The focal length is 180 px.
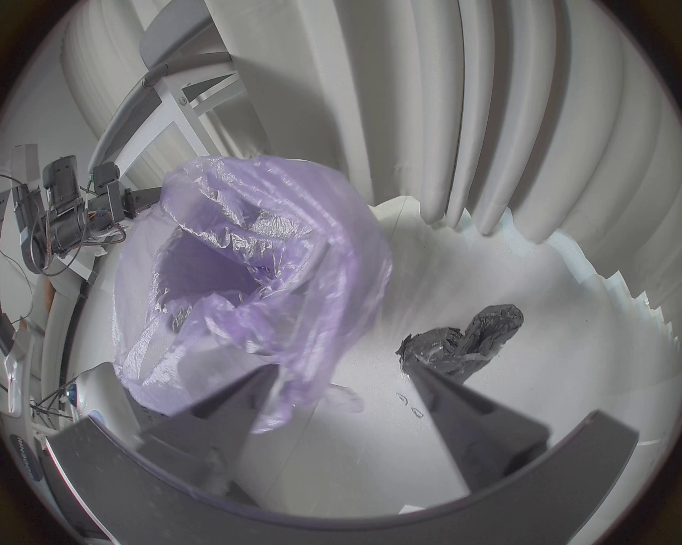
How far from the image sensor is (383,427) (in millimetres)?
232

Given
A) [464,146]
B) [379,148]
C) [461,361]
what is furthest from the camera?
[379,148]

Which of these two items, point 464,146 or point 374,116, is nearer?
point 464,146

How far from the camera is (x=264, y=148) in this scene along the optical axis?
60.3cm

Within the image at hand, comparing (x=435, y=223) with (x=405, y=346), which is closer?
(x=405, y=346)

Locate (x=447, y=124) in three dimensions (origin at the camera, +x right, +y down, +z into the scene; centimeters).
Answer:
(15.4, -21.5, 19.4)

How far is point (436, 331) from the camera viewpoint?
0.677ft

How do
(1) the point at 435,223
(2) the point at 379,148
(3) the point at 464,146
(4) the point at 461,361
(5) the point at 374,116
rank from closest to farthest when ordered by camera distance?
(4) the point at 461,361 → (3) the point at 464,146 → (5) the point at 374,116 → (2) the point at 379,148 → (1) the point at 435,223

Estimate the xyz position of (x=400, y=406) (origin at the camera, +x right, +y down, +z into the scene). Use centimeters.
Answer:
(9.5, 20.9, 24.2)

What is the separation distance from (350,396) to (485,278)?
334mm

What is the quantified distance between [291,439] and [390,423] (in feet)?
0.560

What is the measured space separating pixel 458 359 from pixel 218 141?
37.09 inches

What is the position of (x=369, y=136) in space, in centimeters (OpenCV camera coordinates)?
(5.3, -24.8, 28.2)

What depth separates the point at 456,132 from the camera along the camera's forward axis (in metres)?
0.200

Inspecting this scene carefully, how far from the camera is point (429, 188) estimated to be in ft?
0.986

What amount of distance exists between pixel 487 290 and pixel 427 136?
0.966 feet

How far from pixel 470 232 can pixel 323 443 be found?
1.670 ft

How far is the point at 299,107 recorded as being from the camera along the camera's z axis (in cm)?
31.2

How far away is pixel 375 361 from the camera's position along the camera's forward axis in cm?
28.7

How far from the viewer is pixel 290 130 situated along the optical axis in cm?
35.5

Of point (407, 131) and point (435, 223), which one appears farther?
point (435, 223)

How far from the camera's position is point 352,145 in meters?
0.318

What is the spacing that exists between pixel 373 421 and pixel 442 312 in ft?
0.710
